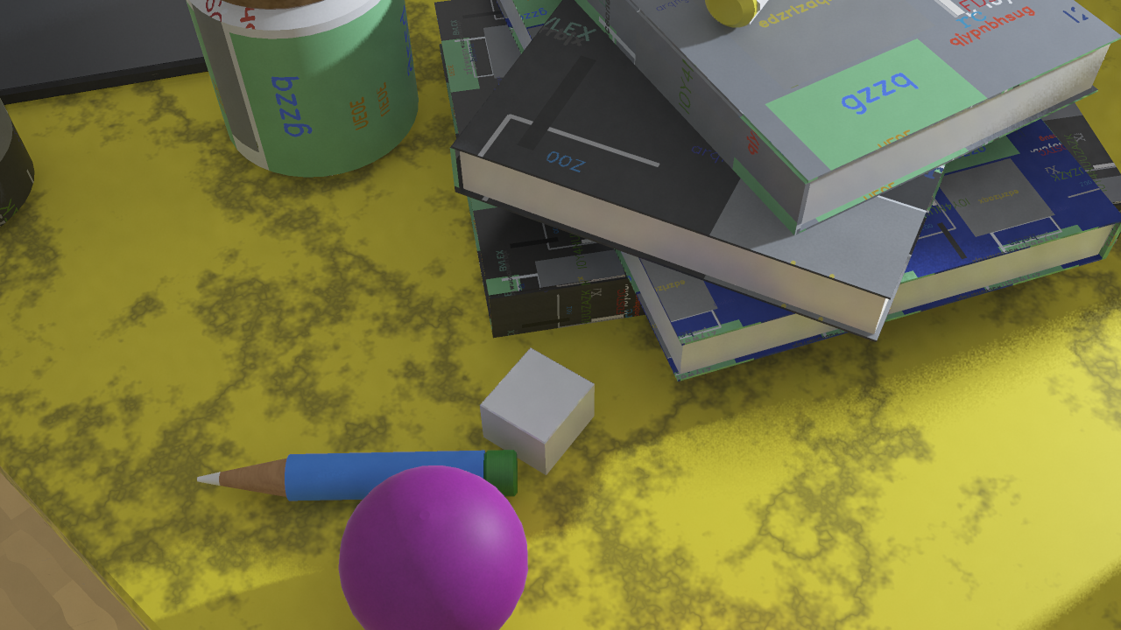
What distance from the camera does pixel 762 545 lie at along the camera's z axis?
1.301 ft

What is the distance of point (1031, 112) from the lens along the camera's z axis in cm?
41.6

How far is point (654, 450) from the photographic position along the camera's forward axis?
41.9 cm

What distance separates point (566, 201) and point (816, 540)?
14.1 centimetres

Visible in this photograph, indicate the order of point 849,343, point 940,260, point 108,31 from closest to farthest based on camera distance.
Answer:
point 940,260 → point 849,343 → point 108,31

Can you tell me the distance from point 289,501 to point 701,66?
0.661ft

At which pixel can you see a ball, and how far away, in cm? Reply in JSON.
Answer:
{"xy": [433, 553], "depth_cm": 33.7}

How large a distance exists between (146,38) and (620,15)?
0.238m

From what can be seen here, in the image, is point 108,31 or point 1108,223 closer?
point 1108,223

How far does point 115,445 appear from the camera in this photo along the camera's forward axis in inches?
16.65

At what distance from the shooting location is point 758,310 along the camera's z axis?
15.67 inches

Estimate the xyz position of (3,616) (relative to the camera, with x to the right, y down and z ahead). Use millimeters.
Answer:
(-476, 258, 1029)

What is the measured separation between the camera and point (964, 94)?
1.281 ft

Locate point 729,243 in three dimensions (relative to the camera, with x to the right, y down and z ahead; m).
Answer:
(0.054, -0.023, 0.386)

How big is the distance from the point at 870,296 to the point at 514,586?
142 millimetres

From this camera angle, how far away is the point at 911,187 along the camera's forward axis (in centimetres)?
39.9

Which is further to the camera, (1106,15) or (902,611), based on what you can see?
(1106,15)

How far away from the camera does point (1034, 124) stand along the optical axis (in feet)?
1.476
